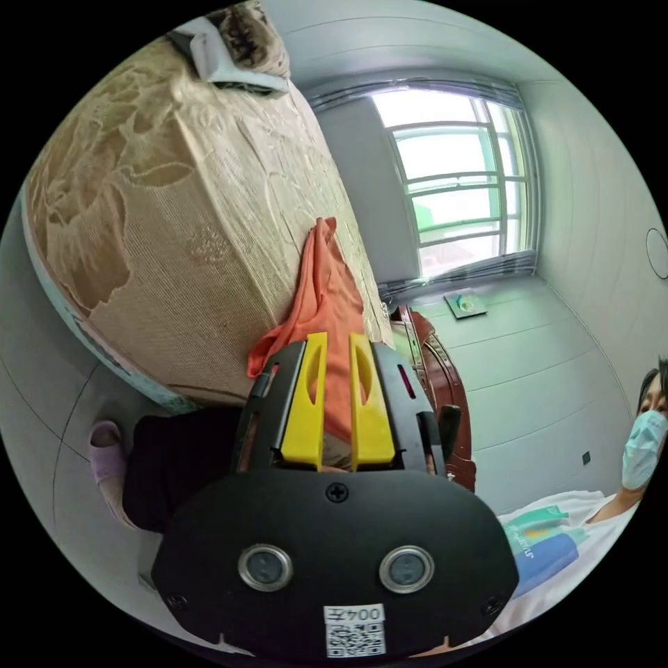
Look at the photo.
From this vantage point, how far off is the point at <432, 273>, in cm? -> 305.5
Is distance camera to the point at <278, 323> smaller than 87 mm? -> No
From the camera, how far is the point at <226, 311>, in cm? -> 16.6
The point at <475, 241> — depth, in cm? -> 256.5
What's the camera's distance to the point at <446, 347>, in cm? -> 235.7
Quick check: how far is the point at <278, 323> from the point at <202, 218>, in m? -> 0.134
